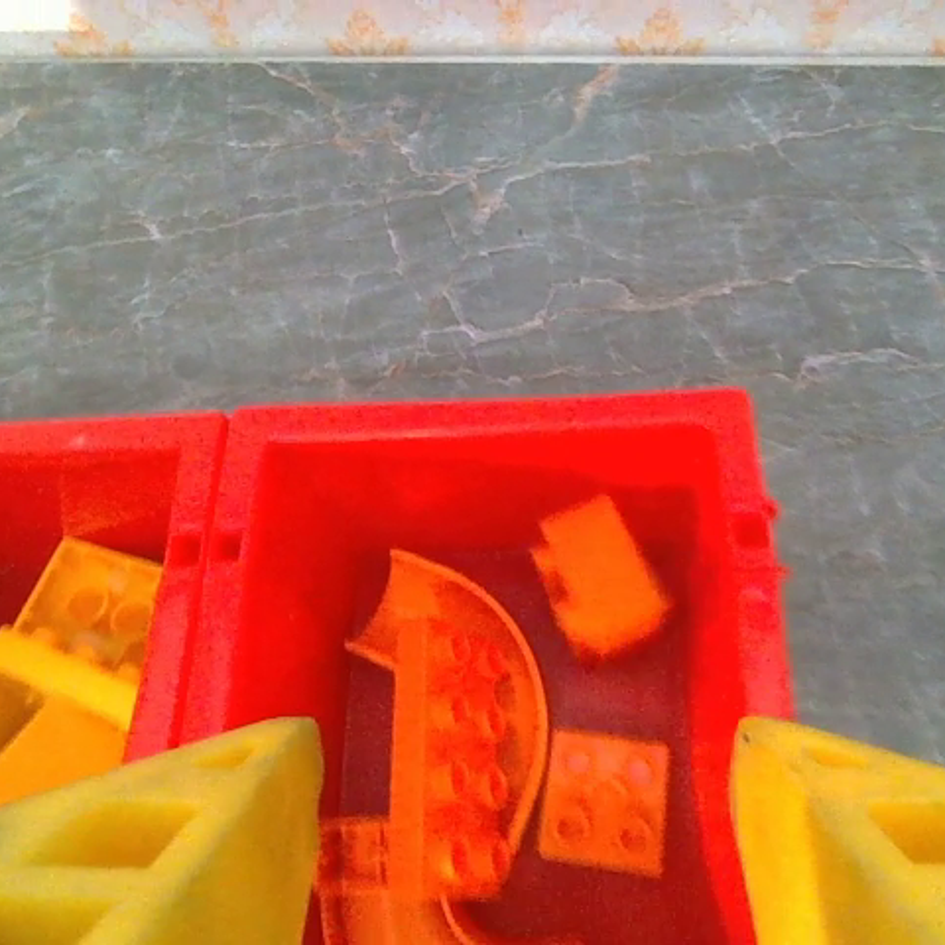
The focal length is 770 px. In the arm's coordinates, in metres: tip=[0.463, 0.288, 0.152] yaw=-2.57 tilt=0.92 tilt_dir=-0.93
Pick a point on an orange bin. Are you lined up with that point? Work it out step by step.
Orange bin: pixel (479, 420)
Where the gripper would land if lowered vertically: (573, 805)
Gap right in the image ≈ -0.016 m
Gap up in the image ≈ 0.077 m
Image right, in the arm's axes = (cos(yaw), sin(yaw)) = (cos(-2.57), sin(-2.57)) = (-0.841, -0.541)
Image up, in the arm's axes = (-sin(yaw), cos(yaw)) = (0.541, -0.841)
Move = gap right * image right + gap up * image up = -0.016 * (-0.841, -0.541) + 0.077 * (0.541, -0.841) = (0.055, -0.056) m
Target = tip + move = (0.463, 0.288) + (0.055, -0.056) = (0.518, 0.232) m
Distance to move = sqrt(0.055^2 + (-0.056)^2) = 0.078 m
Lined up (within 0.02 m)? 0.078 >= 0.02, so no
